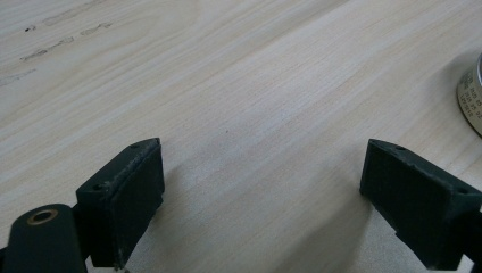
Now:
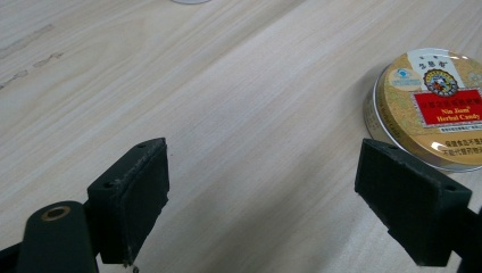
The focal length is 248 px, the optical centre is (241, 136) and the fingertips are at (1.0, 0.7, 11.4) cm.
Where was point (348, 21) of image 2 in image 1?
[424, 7]
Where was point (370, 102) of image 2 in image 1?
[470, 86]
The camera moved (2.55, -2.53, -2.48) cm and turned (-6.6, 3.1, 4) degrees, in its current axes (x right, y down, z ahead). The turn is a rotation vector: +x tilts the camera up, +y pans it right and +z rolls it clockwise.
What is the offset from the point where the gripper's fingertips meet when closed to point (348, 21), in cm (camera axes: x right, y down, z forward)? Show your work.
Same point in image 1: (424, 7)
Lens distortion: small
Without the rotation = (424, 7) rotated by (6.6, -3.1, -4) degrees = (406, -39)
Shift in y = -39 - 21 = -60 px
Pixels from centre = -39 - 136 = -175 px
Depth = (focal length · move down - pixels from centre · move ahead) / shift = (248 · (-2.53) - (-175) · (-2.48)) / (-60) = (-627.44 - 434) / (-60) = -1061.44 / (-60) = 17.7 cm
Right of the camera ≈ 7.7 cm
Down from the camera ≈ -8.4 cm
From the fingertips = (right, down, depth) - fingertips = (7.7, -8.4, 17.7) - (1.0, 0.7, 11.4) = (6.7, -9.1, 6.3) cm
Between the fingers? no
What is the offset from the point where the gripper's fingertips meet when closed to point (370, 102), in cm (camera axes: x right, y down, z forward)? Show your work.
Same point in image 1: (470, 86)
Lens distortion: small
Without the rotation = (470, 86) rotated by (6.6, -3.1, -4) degrees = (448, 43)
Shift in x = 448 - 370 = 78 px
Pixels from centre = 448 - 241 = 207 px
Depth = (focal length · move right - pixels from centre · move ahead) / shift = (248 · 2.55 - 207 · (-2.48)) / 78 = (632.4 - (-513.36)) / 78 = 1145.76 / 78 = 14.7 cm
Right of the camera = (x - centre x) · depth / focal length = (370 - 241) · 14.7 / 248 = 7.6 cm
Down from the camera = (y - centre y) · depth / focal length = (102 - 136) · 14.7 / 248 = -2.0 cm
From the fingertips = (right, down, depth) - fingertips = (7.6, -2.0, 14.7) - (1.0, 0.7, 11.4) = (6.6, -2.7, 3.3) cm
Between the fingers? no
